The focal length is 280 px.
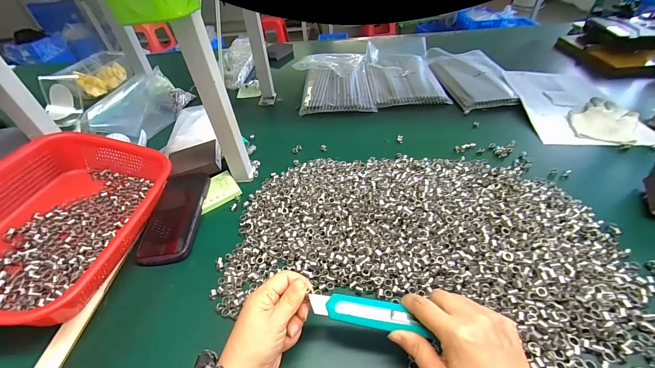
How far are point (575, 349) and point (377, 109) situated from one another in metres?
0.541

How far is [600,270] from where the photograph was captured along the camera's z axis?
341mm

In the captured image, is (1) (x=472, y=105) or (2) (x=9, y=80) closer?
(2) (x=9, y=80)

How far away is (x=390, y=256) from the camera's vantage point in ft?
1.211

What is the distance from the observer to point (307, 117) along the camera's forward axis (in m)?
0.687

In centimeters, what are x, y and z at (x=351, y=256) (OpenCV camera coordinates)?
(3.2, 9.6, 37.0)

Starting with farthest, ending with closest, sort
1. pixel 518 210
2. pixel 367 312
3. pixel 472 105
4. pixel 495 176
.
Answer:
1. pixel 472 105
2. pixel 495 176
3. pixel 518 210
4. pixel 367 312

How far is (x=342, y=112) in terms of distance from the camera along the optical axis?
0.691 metres

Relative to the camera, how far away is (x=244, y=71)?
2.864 ft

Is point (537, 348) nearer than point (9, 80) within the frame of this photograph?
Yes

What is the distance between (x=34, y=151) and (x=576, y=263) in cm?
78.0

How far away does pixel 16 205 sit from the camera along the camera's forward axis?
41.9cm

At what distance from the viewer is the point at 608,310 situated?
30.2cm

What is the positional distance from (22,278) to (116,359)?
0.563ft

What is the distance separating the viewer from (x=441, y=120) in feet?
2.107

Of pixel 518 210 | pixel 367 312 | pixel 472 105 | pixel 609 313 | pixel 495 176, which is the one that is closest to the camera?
pixel 367 312

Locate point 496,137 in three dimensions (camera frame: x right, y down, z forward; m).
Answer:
(0.342, -0.093, 0.569)

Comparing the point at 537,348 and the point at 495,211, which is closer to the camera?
the point at 537,348

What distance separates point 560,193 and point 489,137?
18.0 centimetres

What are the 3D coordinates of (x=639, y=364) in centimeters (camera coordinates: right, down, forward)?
(30.9, 17.8, 27.8)

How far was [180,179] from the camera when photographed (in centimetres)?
50.1

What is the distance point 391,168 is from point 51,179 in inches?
22.44

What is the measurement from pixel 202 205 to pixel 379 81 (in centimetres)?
55.6
